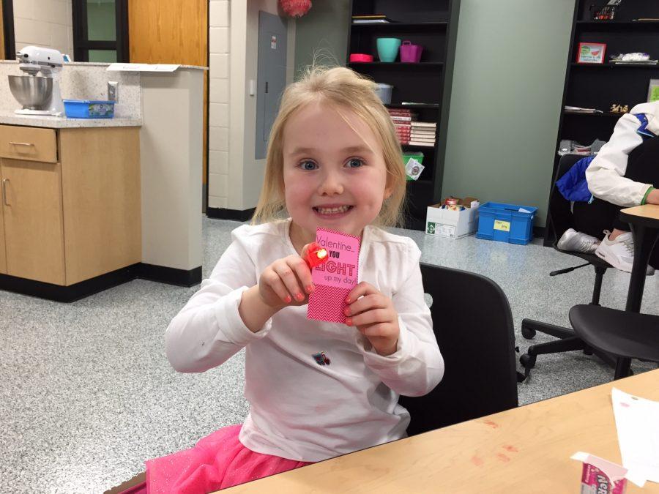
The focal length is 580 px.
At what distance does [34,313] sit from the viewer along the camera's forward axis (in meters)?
2.75

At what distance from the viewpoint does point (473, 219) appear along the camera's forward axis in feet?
16.7

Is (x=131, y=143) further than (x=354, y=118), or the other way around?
(x=131, y=143)

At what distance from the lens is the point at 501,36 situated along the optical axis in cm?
503

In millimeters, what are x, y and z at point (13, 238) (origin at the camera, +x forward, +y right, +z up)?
(2965, -1611, 41)

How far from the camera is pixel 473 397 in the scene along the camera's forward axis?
104 centimetres

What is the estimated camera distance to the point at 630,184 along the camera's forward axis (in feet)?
7.67

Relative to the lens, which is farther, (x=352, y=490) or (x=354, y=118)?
(x=354, y=118)

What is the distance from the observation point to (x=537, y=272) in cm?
391

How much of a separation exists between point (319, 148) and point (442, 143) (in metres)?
4.58

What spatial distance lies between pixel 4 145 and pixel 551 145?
4.15 metres

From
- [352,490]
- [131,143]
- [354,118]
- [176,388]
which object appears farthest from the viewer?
[131,143]

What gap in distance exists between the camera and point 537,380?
7.72 ft

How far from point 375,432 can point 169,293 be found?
2.39 metres

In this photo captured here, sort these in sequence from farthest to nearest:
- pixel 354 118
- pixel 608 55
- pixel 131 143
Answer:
1. pixel 608 55
2. pixel 131 143
3. pixel 354 118

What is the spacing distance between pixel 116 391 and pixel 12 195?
143 centimetres

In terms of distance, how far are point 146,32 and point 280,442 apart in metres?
5.09

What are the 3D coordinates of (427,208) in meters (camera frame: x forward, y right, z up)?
(5.11, 0.86, 0.33)

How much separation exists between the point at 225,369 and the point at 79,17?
4736 mm

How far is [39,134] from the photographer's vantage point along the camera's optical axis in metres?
2.74

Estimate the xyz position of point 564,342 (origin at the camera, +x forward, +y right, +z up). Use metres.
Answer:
(2.50, 1.01, -0.41)

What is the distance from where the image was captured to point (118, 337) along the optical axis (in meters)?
2.53

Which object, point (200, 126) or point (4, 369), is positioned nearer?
point (4, 369)
